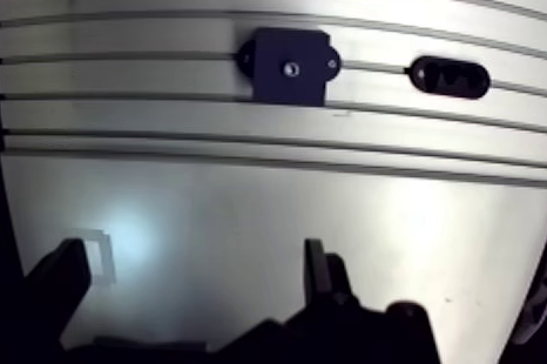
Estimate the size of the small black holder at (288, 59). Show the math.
Real size ~ 11.7 cm
Opposite edges: (237, 63), (340, 70)
Size in the image = sqrt((340 - 237)**2 + (70 - 63)**2) = 103 px
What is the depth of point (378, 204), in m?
0.564
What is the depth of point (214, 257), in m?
0.600
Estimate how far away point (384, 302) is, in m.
0.622
